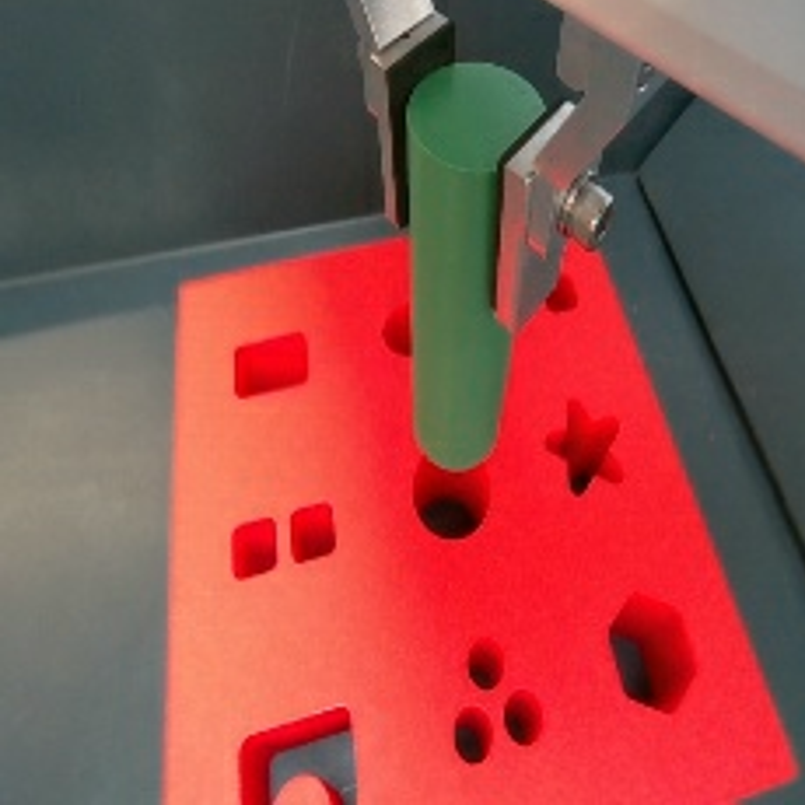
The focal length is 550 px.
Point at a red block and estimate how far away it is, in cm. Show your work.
Pixel: (554, 621)
Edges: (173, 523), (701, 523)
Size in pixels = 701 - 173 = 528 px
True size ≈ 23.2 cm
Distance from the camera = focal length · true size / size in pixels = 550 · 23.2 / 528 = 24.2 cm
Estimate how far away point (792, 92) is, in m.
0.063
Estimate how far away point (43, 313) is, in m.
0.338
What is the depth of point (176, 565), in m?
0.227
